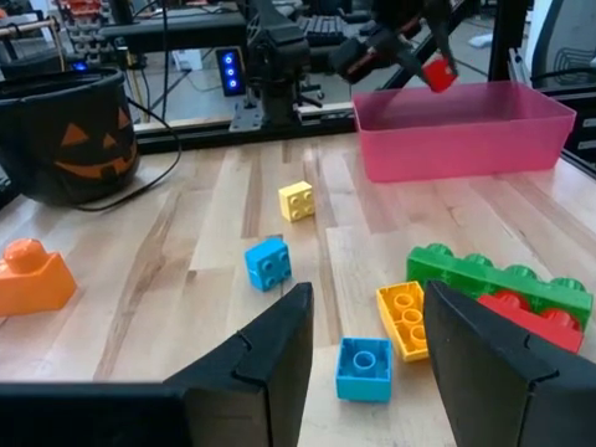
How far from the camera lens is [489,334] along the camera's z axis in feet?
0.232

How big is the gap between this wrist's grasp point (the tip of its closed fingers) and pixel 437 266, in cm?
19.6

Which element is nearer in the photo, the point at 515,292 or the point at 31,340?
the point at 515,292

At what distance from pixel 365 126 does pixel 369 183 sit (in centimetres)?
15.8

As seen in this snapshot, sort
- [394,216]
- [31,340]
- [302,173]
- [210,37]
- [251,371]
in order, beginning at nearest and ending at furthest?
[251,371]
[31,340]
[394,216]
[302,173]
[210,37]

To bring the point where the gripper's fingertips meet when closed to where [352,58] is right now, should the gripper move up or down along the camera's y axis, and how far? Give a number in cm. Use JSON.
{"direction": "up", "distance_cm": 21.1}

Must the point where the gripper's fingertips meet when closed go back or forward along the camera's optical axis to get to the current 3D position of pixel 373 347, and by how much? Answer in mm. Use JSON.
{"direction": "forward", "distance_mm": 135}

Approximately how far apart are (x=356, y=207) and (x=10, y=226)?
0.396m

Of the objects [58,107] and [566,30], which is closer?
[58,107]

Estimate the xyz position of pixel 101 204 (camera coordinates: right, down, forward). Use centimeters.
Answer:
(-23.7, -2.3, 51.0)

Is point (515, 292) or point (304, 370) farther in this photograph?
point (515, 292)

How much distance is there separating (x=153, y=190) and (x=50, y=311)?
0.217 metres

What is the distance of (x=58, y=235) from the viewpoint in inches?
18.07

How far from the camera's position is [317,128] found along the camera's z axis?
0.642m

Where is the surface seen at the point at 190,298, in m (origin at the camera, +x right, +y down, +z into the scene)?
(-0.088, 0.062, 0.341)

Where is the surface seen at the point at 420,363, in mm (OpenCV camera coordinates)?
(80, 91, 254)

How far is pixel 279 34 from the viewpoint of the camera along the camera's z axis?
1.847 feet

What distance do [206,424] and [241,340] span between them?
0.033 m

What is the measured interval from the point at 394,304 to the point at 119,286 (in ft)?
0.789

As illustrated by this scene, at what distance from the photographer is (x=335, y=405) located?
0.782 feet

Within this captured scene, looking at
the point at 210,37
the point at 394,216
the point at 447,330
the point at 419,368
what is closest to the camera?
the point at 447,330

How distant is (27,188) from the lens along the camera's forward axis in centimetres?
49.6

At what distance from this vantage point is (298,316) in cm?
8.3

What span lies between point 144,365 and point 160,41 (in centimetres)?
99.6

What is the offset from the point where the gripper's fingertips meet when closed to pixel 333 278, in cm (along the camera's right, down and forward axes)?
(1.0, 2.7, 23.2)

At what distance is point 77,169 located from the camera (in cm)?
48.4

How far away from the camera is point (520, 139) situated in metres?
0.442
